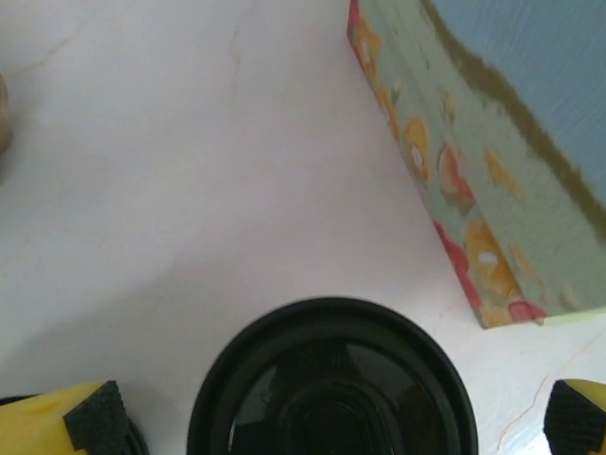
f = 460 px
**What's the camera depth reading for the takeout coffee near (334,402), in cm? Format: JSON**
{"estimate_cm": 13.3}

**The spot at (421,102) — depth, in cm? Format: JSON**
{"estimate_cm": 22.5}

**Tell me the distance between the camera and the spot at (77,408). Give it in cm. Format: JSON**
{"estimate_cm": 8.1}

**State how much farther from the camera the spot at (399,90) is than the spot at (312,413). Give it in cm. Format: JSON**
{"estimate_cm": 11.5}

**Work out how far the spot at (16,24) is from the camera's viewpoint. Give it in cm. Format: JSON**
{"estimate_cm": 31.3}

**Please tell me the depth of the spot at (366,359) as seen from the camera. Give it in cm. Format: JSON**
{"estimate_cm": 13.7}

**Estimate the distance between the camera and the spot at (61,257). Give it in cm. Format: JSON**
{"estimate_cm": 26.8}

